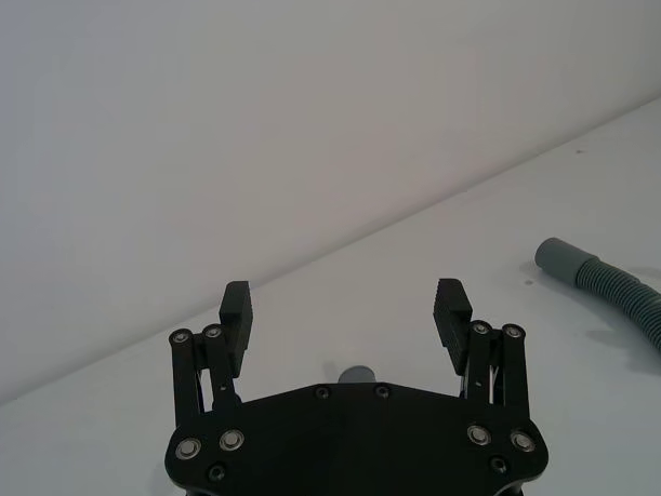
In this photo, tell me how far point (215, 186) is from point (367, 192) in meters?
0.164

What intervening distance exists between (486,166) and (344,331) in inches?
12.62

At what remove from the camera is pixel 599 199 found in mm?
462

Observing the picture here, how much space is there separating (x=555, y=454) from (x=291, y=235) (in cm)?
28.2

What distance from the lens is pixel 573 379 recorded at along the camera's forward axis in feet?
0.911

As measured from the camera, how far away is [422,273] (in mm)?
390

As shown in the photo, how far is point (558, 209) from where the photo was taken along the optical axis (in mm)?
458

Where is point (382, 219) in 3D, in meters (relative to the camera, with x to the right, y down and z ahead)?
(0.058, -0.032, 0.479)

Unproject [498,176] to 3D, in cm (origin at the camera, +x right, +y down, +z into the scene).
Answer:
(21.4, -9.1, 54.3)

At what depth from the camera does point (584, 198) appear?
1.541 feet

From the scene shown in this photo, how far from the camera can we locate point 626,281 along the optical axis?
310mm

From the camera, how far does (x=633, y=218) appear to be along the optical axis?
1.383ft

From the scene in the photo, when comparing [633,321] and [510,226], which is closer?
[633,321]

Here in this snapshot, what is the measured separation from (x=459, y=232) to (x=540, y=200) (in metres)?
0.117

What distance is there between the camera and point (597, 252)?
383 mm

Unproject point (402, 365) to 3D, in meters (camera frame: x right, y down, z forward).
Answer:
(0.051, 0.084, 0.303)

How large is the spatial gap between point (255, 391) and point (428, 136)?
32.2cm

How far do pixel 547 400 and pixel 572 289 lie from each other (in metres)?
0.125

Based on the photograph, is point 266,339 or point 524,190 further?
point 524,190

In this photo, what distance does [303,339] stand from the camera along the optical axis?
336mm
